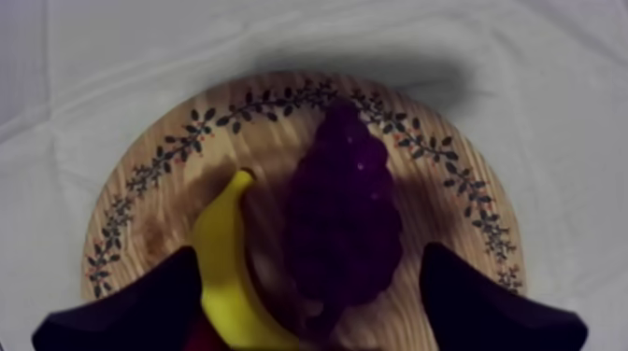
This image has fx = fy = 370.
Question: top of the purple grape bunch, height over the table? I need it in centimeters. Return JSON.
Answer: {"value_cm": 5.0}

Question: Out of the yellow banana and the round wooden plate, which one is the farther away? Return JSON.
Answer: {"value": "round wooden plate"}

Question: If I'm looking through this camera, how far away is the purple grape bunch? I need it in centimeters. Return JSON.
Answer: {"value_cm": 17.2}

